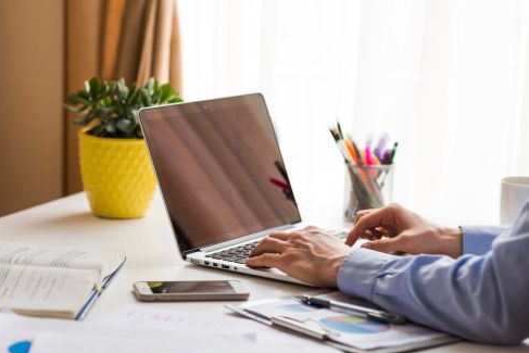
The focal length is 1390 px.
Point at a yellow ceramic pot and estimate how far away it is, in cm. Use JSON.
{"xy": [116, 176], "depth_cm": 208.6}
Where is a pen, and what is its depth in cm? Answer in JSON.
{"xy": [354, 310], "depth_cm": 160.4}
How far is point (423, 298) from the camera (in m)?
1.580
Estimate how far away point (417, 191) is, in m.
2.626
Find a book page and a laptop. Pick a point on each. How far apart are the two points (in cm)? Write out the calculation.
Book page: pixel (21, 254), depth ~ 172.3 cm
Laptop: pixel (222, 178), depth ~ 195.6 cm
Offset across the image ~ 26.7 cm
Depth offset = 195.6 - 172.3 = 23.3 cm
Total distance = sqrt(offset across the image**2 + depth offset**2) = sqrt(26.7**2 + 23.3**2) = 35.4 cm
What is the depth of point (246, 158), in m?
2.009
